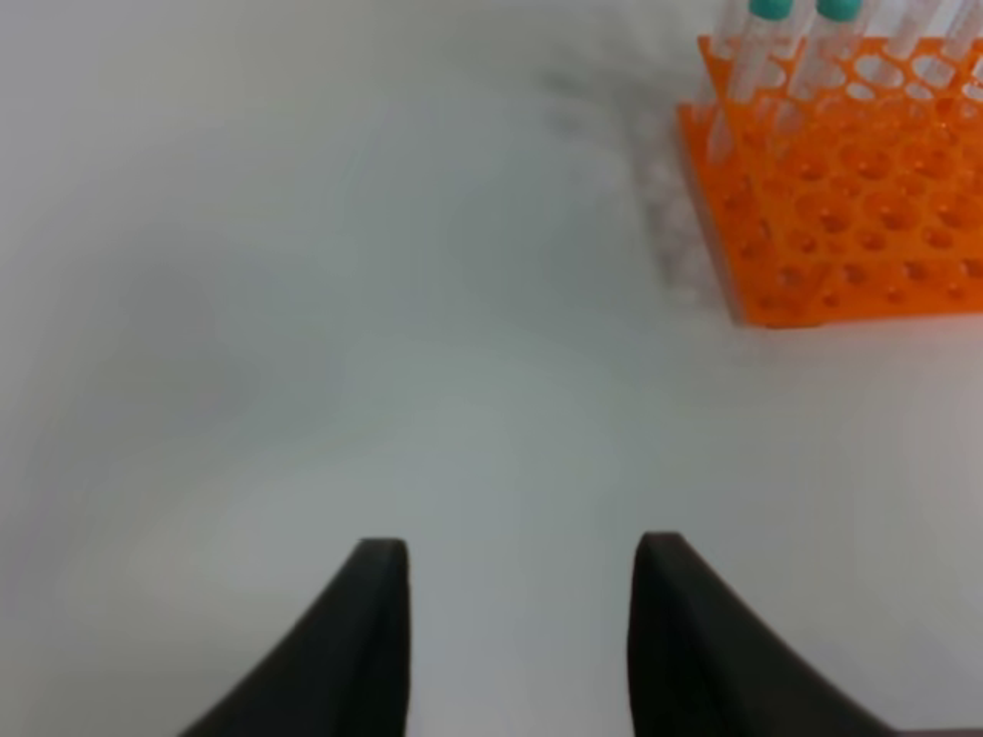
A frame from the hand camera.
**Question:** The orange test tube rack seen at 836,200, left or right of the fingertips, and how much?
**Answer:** Measured sideways from the fingers, the position of the orange test tube rack seen at 836,200 is 17.5 centimetres right.

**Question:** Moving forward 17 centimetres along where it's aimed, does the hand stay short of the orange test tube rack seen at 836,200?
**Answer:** Yes

